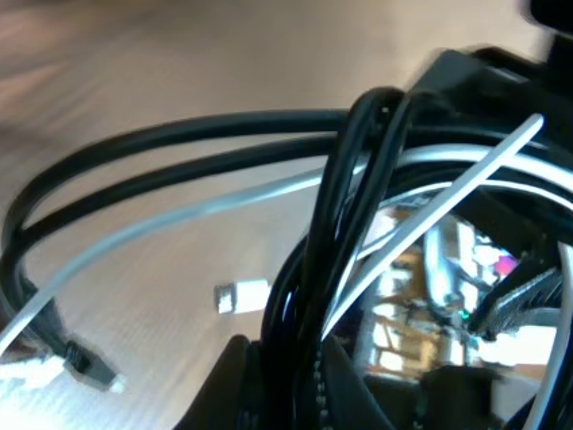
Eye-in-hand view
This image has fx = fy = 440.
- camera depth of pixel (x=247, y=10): 30.5 centimeters
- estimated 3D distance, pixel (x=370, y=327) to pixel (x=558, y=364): 43.5 centimeters
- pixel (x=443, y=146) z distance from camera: 8.8 centimeters
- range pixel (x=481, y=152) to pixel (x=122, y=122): 16.8 centimeters
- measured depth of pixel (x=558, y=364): 11.4 centimeters
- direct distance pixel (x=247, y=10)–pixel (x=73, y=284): 22.0 centimeters
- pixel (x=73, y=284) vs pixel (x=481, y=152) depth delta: 9.7 centimeters
